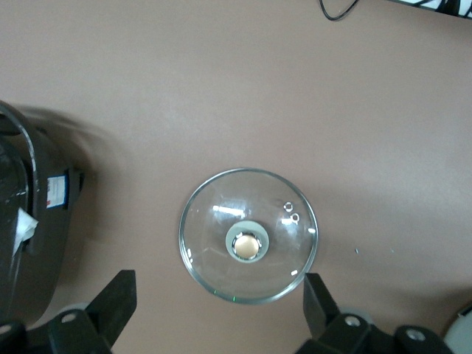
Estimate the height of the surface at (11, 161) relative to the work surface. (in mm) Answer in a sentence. It's 147 millimeters up.
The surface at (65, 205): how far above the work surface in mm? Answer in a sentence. Its height is 72 millimeters.
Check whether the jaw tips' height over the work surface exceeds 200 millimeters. Yes.
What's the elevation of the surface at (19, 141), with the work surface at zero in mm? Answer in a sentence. It's 119 millimeters up.
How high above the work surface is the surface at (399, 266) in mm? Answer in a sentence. It's 0 millimeters up.
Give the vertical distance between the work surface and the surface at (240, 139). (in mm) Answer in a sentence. Its height is 0 millimeters.
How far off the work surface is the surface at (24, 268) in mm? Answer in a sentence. It's 141 millimeters up.
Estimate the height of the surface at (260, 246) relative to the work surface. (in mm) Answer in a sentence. It's 51 millimeters up.
